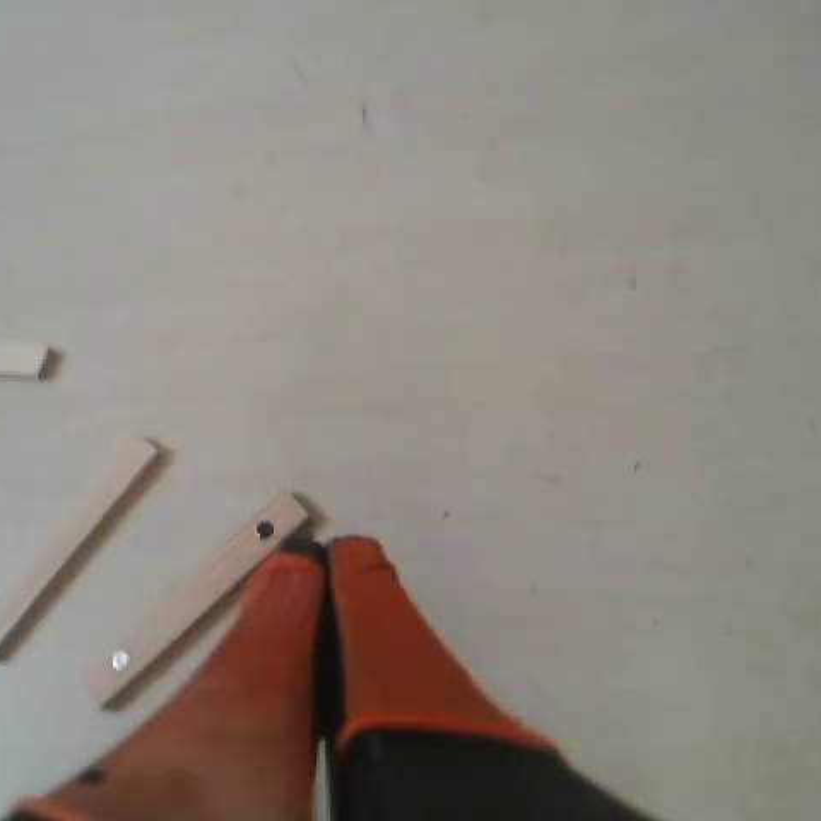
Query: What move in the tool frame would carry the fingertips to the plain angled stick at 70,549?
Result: Left 111 mm, then down 128 mm, then forward 220 mm.
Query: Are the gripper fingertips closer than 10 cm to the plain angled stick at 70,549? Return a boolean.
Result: False
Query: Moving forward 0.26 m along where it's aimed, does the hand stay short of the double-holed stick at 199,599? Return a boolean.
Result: False
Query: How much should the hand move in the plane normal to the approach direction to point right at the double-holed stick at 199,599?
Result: Left 52 mm, then down 133 mm.
